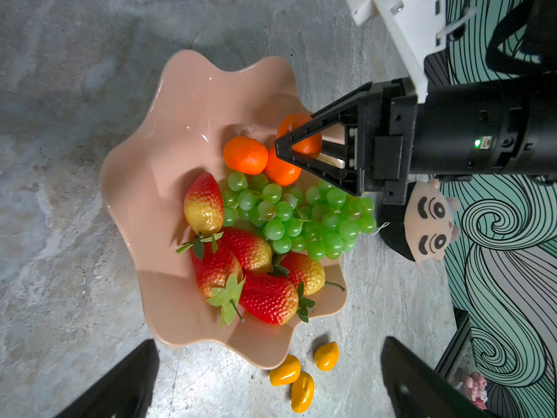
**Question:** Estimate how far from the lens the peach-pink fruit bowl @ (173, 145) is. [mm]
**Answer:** Approximately 192 millimeters.

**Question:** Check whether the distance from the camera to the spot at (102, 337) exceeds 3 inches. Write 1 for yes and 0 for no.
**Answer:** 1

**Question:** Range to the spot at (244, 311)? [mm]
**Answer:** Approximately 216 millimeters.

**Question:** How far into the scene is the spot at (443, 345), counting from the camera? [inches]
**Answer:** Approximately 21.0 inches.

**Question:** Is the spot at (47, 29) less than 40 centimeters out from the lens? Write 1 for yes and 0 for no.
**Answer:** 1

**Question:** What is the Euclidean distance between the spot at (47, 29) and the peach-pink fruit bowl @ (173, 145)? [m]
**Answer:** Approximately 0.121 meters.

